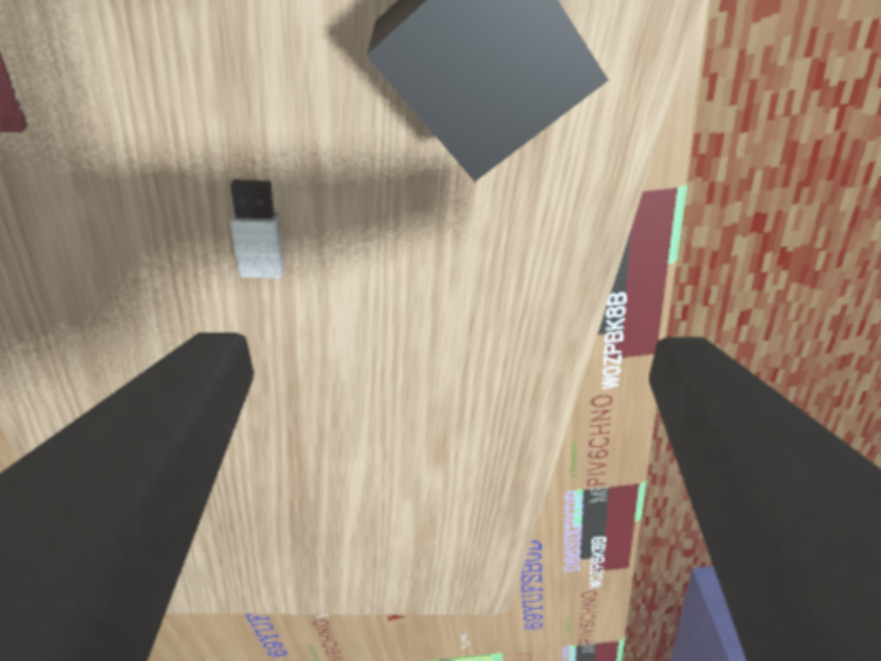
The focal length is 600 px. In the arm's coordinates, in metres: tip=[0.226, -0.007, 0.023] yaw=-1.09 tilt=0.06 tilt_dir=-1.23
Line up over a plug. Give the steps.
Plug: at (257, 229)
Spot straight below the gripper: (434, 139)
Gap right in the picture ≈ -0.058 m
Gap up in the picture ≈ -0.027 m
Picture right, in the arm's axes = (cos(yaw), sin(yaw)) = (cos(-1.09), sin(-1.09)) = (0.462, -0.887)
Picture up, in the arm's axes = (-sin(yaw), cos(yaw)) = (0.887, 0.462)
Move = gap right · picture right + gap up · picture up = -0.058 · (0.462, -0.887) + (-0.027) · (0.887, 0.462) = (-0.051, 0.039) m
Goal = tip + move = (0.226, -0.007) + (-0.051, 0.039) = (0.175, 0.032) m
Length of the move = √((-0.051)² + 0.039²) = 0.064 m
Lined up to begin with (within 0.02 m)? 0.064 ≥ 0.02, so no
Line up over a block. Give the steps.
Block: at (484, 50)
Spot straight below the gripper: (434, 139)
Gap right in the picture ≈ 0.010 m
Gap up in the picture ≈ 0.035 m
Picture right, in the arm's axes = (cos(yaw), sin(yaw)) = (cos(-1.09), sin(-1.09)) = (0.462, -0.887)
Picture up, in the arm's axes = (-sin(yaw), cos(yaw)) = (0.887, 0.462)
Move = gap right · picture right + gap up · picture up = 0.010 · (0.462, -0.887) + 0.035 · (0.887, 0.462) = (0.036, 0.007) m
Goal = tip + move = (0.226, -0.007) + (0.036, 0.007) = (0.262, 0.000) m
Length of the move = √(0.036² + 0.007²) = 0.037 m
Lined up to begin with (within 0.02 m)? 0.037 ≥ 0.02, so no
